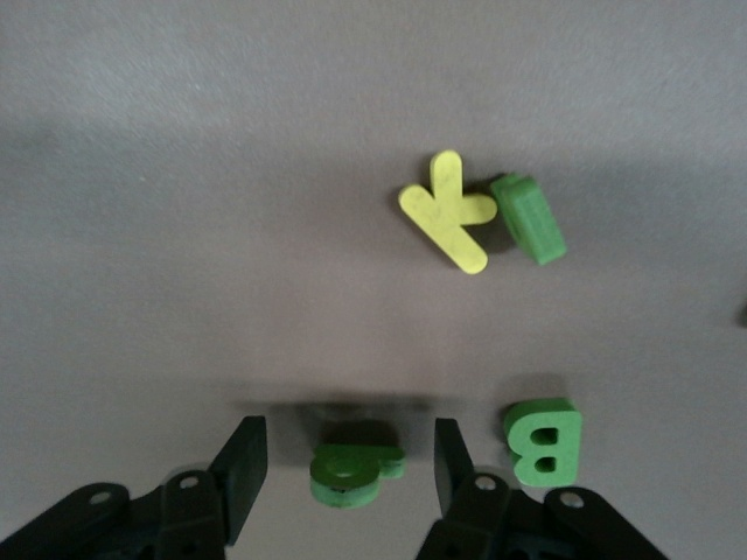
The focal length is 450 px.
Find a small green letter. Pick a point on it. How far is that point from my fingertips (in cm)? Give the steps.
Where the fingertips would meet: pixel (348, 456), depth ≈ 16.4 cm
Small green letter: pixel (543, 426), depth ≈ 15.3 cm
Forward = object depth - fingertip depth = 15.3 - 16.4 = -1.1 cm
Right of the fingertips ≈ 6.7 cm
Down from the fingertips ≈ -1.4 cm
Total distance = √(forward² + right² + down²) = √((-1.1)² + 6.7² + (-1.4)²) = 6.9 cm
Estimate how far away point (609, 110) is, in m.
0.130
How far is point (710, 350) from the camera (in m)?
0.152
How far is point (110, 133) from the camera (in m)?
0.133
